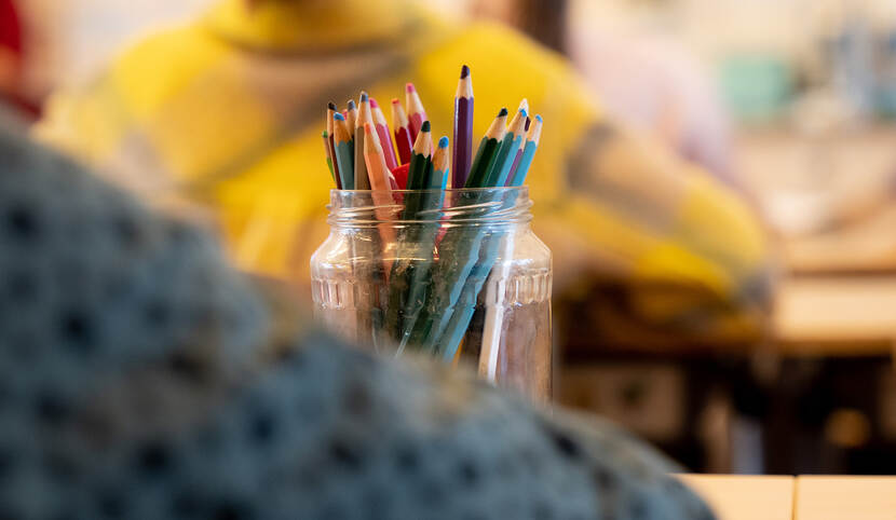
Seen from the camera, of the spot at pixel column 208, row 399 and the clear glass jar at column 440, row 279 the further one is the clear glass jar at column 440, row 279.
Seen from the camera, of the bundle of pencils in jar at column 431, row 215 and the spot at pixel column 41, row 231 the further one is the bundle of pencils in jar at column 431, row 215.
From the lens, the colored pencil at column 413, row 244 is about 60.3 cm away.
Measured in 3D, the distance from the spot at pixel column 41, row 231 to the purple pencil at column 463, row 130 is 26.2 cm.
Of the spot at pixel column 28, row 435 and the orange pencil at column 379, row 185, the one nearer the lens is the spot at pixel column 28, row 435.
The scene depth at the green pencil at column 487, row 151 is 61.3 cm.
From the lens, the purple pencil at column 463, row 130 is about 62.7 cm away.
The spot at pixel column 378, row 319 lies at roughly 61.1 cm from the camera.
